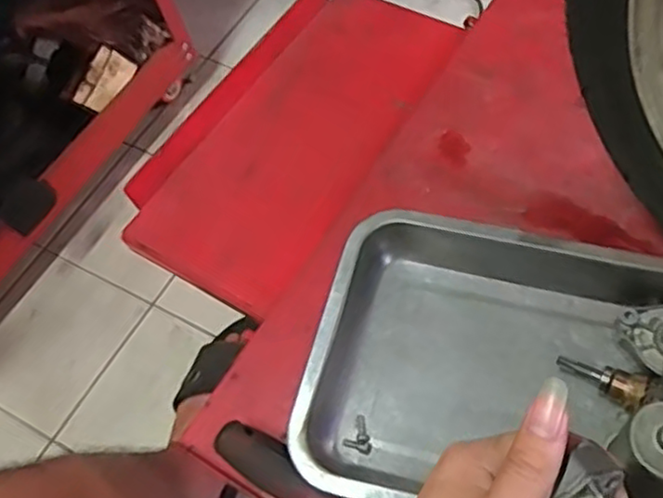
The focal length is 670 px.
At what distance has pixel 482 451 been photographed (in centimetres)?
29.5

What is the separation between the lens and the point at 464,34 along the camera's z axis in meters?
0.66

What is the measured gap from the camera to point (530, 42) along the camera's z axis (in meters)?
0.64

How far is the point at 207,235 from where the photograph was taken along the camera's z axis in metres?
0.60

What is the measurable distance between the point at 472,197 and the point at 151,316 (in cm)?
53.7

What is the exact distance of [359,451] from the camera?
479 millimetres

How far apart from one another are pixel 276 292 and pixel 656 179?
0.31 metres

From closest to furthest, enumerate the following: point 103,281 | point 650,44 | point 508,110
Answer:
1. point 650,44
2. point 508,110
3. point 103,281

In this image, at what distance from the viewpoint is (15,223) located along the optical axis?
94.2 centimetres

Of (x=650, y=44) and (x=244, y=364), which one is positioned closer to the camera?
(x=650, y=44)

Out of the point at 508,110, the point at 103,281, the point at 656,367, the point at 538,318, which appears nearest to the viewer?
the point at 656,367

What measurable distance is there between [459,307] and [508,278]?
0.154ft

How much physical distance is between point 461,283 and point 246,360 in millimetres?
179

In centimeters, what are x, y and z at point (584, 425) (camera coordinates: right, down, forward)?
(18.3, 12.8, 47.6)

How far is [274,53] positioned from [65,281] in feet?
1.60

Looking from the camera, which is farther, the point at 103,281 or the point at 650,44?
the point at 103,281

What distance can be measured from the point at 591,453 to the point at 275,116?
1.527ft

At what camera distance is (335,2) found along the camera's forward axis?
0.71m

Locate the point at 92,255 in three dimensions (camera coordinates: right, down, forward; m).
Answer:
(-0.340, 0.007, 1.011)

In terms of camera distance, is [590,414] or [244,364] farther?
[244,364]

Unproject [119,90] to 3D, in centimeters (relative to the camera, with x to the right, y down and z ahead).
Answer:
(-30.2, -22.9, 99.6)

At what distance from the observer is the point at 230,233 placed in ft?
1.97

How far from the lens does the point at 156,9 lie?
965 millimetres
